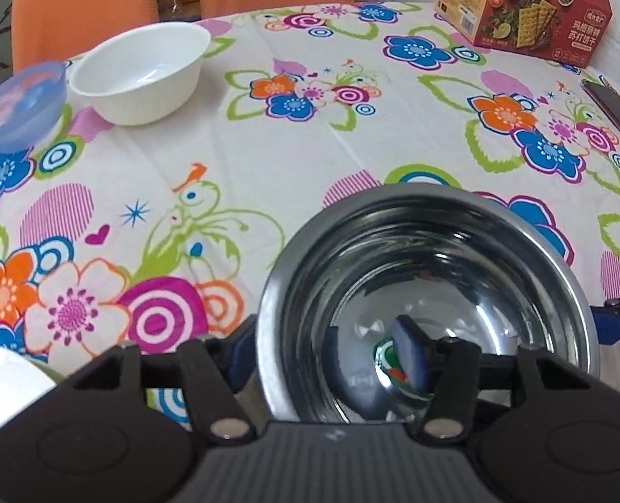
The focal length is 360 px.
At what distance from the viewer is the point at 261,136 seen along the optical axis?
240 mm

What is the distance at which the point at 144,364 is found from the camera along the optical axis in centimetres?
9.0

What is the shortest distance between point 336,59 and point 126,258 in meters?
0.255

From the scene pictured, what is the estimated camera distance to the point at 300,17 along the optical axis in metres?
0.364

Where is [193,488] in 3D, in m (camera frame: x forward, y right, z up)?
(0.046, -0.019, -0.037)

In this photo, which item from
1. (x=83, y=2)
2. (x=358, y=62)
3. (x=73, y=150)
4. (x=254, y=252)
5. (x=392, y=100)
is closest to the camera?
(x=254, y=252)

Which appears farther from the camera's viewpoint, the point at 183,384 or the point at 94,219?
the point at 94,219

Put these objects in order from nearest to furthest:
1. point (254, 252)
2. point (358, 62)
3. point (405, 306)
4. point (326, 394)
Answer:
point (326, 394)
point (405, 306)
point (254, 252)
point (358, 62)

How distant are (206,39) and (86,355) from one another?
0.748 ft

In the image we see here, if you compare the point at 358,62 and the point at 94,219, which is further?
the point at 358,62

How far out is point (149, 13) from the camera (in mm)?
580

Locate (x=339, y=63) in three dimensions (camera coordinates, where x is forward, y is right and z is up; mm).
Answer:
(304, 25, 174)

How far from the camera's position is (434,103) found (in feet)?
0.910

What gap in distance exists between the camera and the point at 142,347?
15.9 centimetres

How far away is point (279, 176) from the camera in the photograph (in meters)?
0.221

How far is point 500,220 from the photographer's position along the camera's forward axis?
14.6 centimetres

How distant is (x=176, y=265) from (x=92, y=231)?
6.5 centimetres

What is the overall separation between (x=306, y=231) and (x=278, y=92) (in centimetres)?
18.1

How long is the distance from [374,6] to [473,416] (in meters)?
0.500

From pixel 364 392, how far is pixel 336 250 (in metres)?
0.060

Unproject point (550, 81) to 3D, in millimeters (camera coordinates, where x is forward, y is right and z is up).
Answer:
(334, 288, 205)

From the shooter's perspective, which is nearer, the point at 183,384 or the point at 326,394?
the point at 183,384

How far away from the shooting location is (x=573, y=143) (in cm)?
26.7
